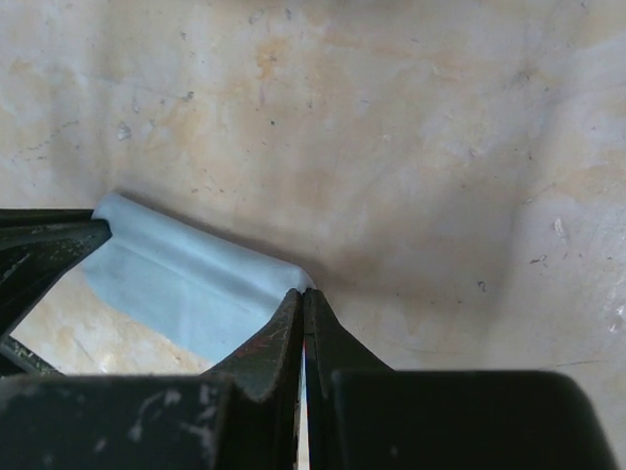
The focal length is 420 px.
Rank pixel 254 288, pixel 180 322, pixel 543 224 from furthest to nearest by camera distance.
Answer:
pixel 180 322, pixel 254 288, pixel 543 224

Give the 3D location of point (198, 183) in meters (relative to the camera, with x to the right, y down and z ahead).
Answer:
(-0.048, -0.021, 0.174)

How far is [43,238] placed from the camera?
0.571 ft

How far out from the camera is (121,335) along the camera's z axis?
0.22 m

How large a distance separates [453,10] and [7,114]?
23.7cm

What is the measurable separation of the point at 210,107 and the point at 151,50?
0.125 ft

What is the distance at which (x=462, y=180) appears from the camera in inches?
4.88

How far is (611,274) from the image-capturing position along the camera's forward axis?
11.1 centimetres

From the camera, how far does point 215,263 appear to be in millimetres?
170

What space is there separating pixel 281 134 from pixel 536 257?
0.304 feet

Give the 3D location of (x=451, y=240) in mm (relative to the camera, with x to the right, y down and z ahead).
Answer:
(43, 2, 129)

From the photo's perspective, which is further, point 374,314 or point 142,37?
point 142,37

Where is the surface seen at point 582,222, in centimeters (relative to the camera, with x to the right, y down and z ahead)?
(7.3, -0.3, 11.1)

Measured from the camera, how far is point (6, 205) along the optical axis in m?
0.25

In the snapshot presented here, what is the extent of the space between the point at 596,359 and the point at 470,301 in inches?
1.48

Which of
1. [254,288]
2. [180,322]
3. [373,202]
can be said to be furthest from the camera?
[180,322]

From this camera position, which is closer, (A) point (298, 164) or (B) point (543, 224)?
(B) point (543, 224)

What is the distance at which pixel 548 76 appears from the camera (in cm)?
10.8

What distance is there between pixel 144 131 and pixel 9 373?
0.801 feet

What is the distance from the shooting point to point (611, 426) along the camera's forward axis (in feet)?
0.39

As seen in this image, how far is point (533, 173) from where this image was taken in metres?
0.12

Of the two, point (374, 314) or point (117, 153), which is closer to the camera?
point (374, 314)
